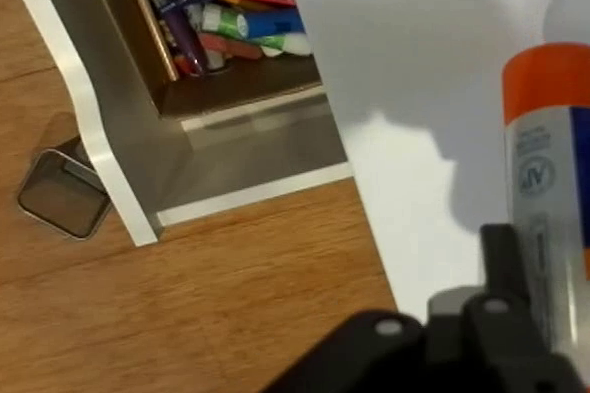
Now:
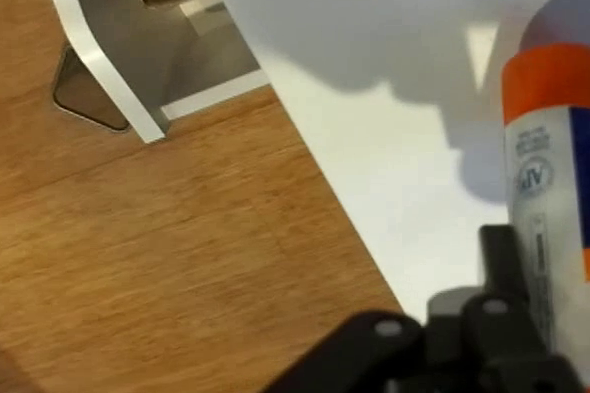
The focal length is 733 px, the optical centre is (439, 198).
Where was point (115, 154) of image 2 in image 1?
[66, 262]
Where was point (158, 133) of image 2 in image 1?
[151, 237]
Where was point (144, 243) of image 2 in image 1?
[78, 358]
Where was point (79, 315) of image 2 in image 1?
out of view
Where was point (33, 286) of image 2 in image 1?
out of view
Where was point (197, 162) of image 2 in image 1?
[150, 277]
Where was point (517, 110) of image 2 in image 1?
moved
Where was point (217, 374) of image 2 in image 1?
out of view
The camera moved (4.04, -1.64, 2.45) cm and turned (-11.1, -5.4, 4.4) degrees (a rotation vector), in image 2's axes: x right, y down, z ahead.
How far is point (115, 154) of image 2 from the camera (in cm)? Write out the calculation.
Same point in image 1: (66, 262)
Lens distortion: small
Without the rotation = (66, 262) rotated by (11.1, 5.4, -4.4) degrees = (150, 145)
Disparity in x = 150 - 115 = 35 px
Pixels from centre = 150 - 439 = -289 px
Depth = (focal length × move right - pixels from centre × move ahead) / disparity = (733 × 4.04 - (-289) × 2.45) / 35 = (2961.32 - (-708.05)) / 35 = 3669.37 / 35 = 104.8 cm
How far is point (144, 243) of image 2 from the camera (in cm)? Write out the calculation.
Same point in image 1: (78, 358)
Lens distortion: small
Without the rotation = (78, 358) rotated by (11.1, 5.4, -4.4) degrees = (175, 233)
Disparity in x = 175 - 144 = 31 px
Pixels from centre = 175 - 439 = -264 px
Depth = (focal length × move right - pixels from centre × move ahead) / disparity = (733 × 4.04 - (-264) × 2.45) / 31 = (2961.32 - (-646.8)) / 31 = 3608.12 / 31 = 116.4 cm
